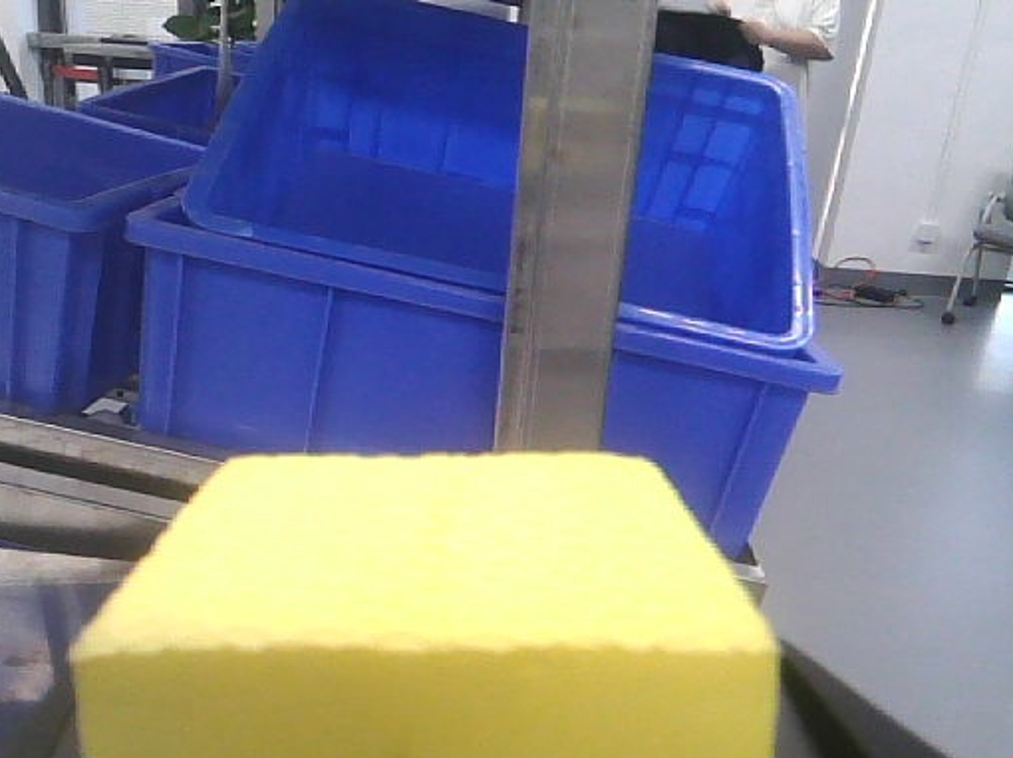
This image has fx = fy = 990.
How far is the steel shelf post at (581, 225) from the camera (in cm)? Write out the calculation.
Real size ≈ 6.1 cm
Opposite edges: (513, 221), (626, 229)
Apparent size = √((626 − 513)² + (229 − 221)²) = 113 px
Depth = focal length × real size ÷ apparent size = 990 × 6.1 ÷ 113 = 53.4 cm
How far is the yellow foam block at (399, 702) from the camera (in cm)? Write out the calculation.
Real size ≈ 5.3 cm
Opposite edges: (76, 702), (777, 702)
Apparent size = 777 − 76 = 701 px
Depth = focal length × real size ÷ apparent size = 990 × 5.3 ÷ 701 = 7.5 cm
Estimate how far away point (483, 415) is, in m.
0.656
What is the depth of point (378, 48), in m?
0.877
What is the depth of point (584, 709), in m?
0.073
